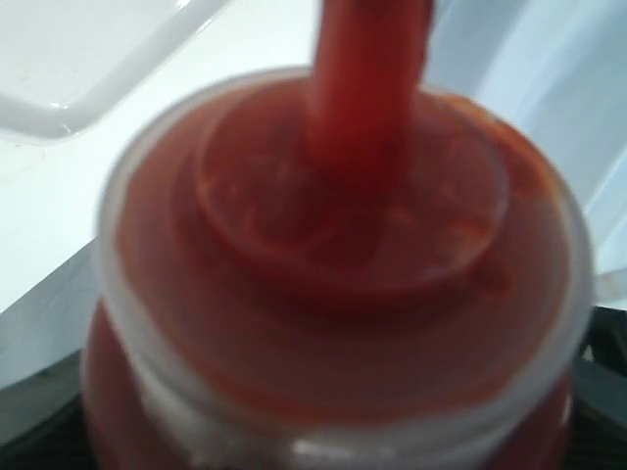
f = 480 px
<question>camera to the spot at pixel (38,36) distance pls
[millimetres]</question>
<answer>Roughly 202 mm.</answer>
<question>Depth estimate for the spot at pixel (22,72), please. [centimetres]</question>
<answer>It's 21 cm away.</answer>
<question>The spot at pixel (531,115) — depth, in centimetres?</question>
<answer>About 77 cm.</answer>
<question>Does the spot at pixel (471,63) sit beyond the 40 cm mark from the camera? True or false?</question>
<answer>true</answer>
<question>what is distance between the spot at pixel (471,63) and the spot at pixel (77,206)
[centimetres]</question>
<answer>Around 61 cm, point to point.</answer>
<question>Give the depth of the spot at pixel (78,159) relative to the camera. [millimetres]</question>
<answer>Somewhere near 315 mm.</answer>
